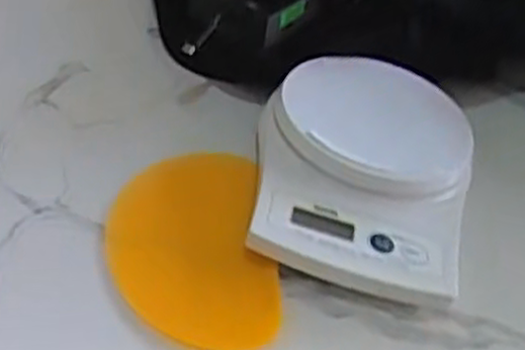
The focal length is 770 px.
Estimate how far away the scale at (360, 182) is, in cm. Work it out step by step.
Opposite edges: (363, 57), (363, 292)
Real size ≈ 15.2 cm
Size in pixels = 292 − 57 = 235 px
Depth = focal length × real size ÷ size in pixels = 770 × 15.2 ÷ 235 = 49.8 cm
